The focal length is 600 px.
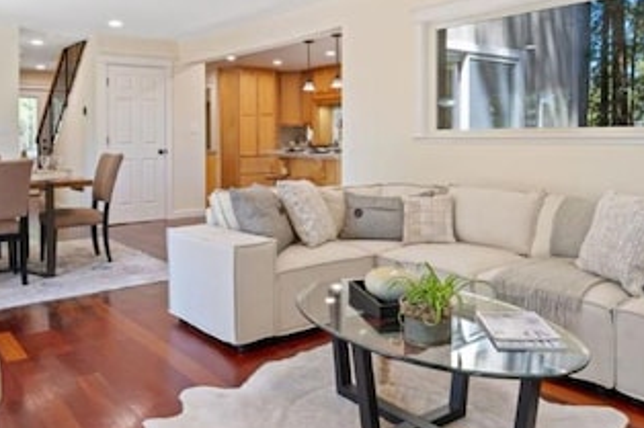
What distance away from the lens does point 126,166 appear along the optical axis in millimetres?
7827

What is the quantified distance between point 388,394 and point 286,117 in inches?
337

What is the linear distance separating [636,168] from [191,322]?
2732 mm

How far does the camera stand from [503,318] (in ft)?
7.52

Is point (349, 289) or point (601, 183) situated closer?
point (349, 289)

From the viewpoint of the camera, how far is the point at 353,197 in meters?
4.10

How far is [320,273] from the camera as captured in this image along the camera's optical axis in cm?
358

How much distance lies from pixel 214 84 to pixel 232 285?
748cm

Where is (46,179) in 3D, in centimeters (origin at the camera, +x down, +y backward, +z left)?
(-31, -507, 230)

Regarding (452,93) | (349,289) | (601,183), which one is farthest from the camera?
(452,93)

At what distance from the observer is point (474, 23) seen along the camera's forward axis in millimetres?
4281

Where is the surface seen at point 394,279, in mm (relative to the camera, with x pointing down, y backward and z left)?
(247, -2392, -288)

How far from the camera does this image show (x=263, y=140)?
1065 cm

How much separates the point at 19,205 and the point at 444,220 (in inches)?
125

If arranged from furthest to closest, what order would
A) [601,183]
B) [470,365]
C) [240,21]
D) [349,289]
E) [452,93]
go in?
1. [240,21]
2. [452,93]
3. [601,183]
4. [349,289]
5. [470,365]

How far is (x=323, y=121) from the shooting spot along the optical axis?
10.8 m

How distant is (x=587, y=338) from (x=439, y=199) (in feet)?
4.82

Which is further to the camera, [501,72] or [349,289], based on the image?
[501,72]

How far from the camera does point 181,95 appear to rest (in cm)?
814

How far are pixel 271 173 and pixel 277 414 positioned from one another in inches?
329

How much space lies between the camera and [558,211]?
11.1 ft

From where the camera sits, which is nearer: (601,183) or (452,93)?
(601,183)

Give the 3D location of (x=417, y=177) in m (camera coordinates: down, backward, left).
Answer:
(-0.30, -4.70, -0.76)
